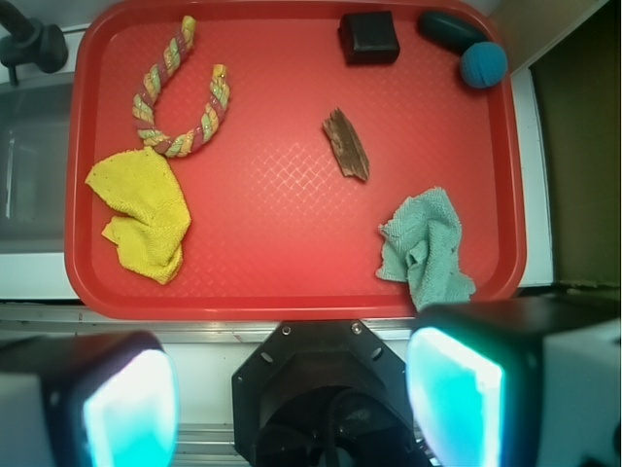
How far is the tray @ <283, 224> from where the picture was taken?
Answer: ~284 millimeters
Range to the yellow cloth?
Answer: ~269 millimeters
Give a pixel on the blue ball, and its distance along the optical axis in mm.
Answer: <483, 65>, 273 millimeters
